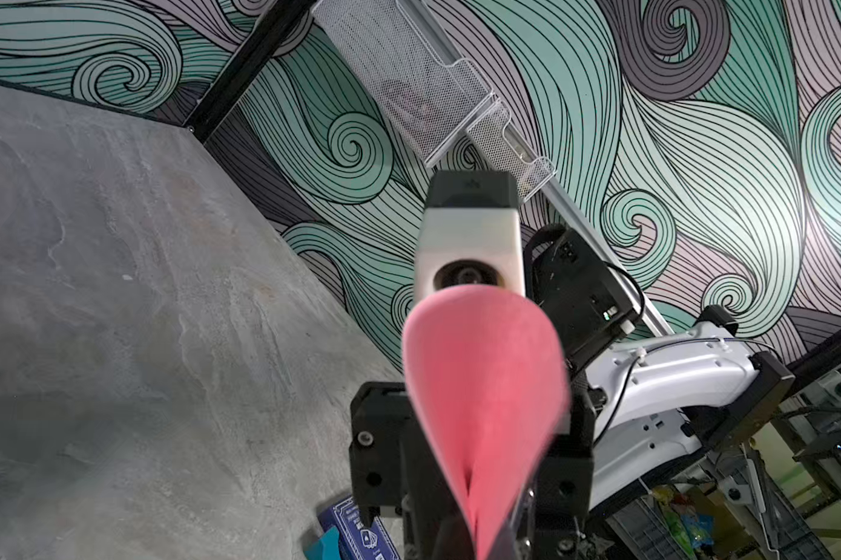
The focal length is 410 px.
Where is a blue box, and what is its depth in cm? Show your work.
Position in the image: (370, 557)
Edges: (341, 555), (384, 529)
Apparent size = √((384 - 341)² + (555 - 529)²) = 50 px
Actual size ≈ 5.4 cm
Depth = focal length · actual size / apparent size = 410 · 5.4 / 50 = 44.3 cm
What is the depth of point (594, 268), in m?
0.225
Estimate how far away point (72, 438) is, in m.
0.304
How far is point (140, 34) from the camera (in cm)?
56.1
